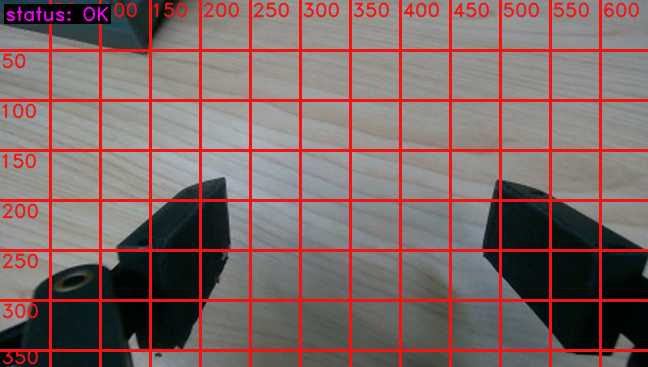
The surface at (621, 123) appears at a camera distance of 14.9 cm.
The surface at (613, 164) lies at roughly 13.8 cm from the camera.
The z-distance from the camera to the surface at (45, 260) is 12.4 cm.
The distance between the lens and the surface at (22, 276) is 12.2 cm.
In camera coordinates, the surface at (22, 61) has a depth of 18.6 cm.
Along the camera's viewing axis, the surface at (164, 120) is 15.9 cm out.
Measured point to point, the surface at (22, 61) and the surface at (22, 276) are 13.4 cm apart.
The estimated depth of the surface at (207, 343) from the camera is 10.8 cm.
